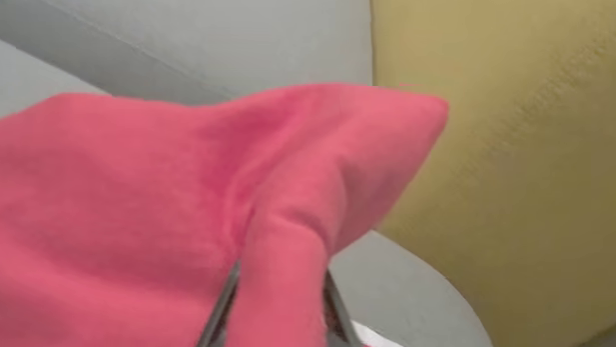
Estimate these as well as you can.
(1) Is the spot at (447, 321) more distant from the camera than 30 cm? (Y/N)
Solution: Y
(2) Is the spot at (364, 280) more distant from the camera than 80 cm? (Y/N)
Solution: N
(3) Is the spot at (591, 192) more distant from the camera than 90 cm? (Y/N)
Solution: N
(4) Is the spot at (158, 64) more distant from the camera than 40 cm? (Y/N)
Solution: Y
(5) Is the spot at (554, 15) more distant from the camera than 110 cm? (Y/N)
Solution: N
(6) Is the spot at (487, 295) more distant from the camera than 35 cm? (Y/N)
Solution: Y
